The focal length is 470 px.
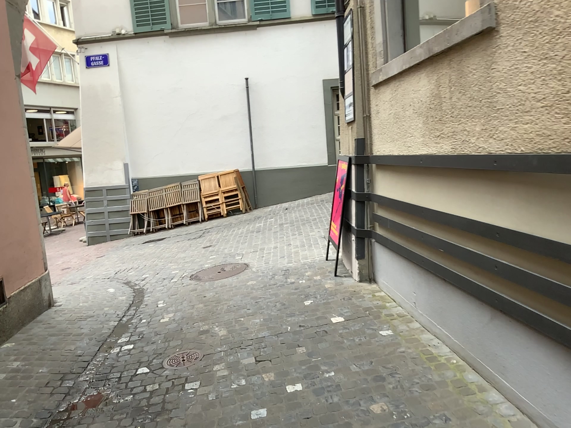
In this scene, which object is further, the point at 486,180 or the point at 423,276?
the point at 423,276

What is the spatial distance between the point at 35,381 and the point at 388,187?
310 cm

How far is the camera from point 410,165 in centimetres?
362

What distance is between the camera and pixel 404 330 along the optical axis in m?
3.48

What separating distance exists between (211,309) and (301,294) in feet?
2.82

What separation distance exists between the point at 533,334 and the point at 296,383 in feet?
4.53

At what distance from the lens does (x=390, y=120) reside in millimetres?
4008

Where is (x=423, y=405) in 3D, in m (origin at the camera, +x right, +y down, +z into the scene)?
(0.76, 1.02, 2.53)

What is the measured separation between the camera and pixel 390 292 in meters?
4.18

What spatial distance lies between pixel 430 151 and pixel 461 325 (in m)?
1.17

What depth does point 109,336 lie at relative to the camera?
161 inches

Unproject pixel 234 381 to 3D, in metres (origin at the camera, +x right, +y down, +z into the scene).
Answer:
(-0.30, 1.08, 3.06)

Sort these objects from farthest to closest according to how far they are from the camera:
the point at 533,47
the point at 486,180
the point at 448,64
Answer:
the point at 448,64
the point at 486,180
the point at 533,47

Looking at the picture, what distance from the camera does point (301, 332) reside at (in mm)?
3693

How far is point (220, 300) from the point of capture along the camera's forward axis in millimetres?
4723

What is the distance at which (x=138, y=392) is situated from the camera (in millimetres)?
3090

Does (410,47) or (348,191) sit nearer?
(410,47)

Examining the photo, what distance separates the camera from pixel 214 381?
310 cm

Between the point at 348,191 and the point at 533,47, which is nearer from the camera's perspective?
the point at 533,47

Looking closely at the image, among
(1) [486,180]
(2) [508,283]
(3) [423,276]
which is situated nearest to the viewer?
(2) [508,283]

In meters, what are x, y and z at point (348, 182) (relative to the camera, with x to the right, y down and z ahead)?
(0.68, -0.32, 4.80)

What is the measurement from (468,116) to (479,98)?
15 cm

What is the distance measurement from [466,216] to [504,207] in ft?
1.31
